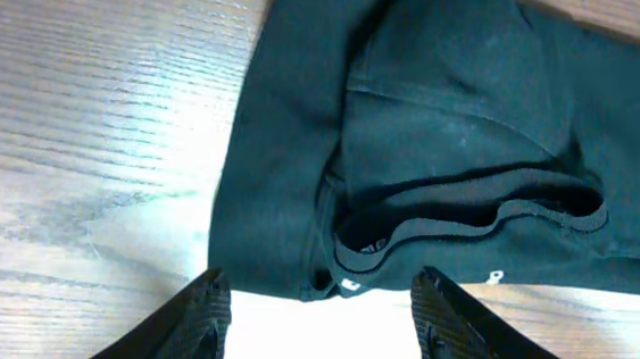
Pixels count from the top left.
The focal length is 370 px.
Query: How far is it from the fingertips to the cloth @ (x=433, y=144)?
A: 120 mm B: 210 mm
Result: A
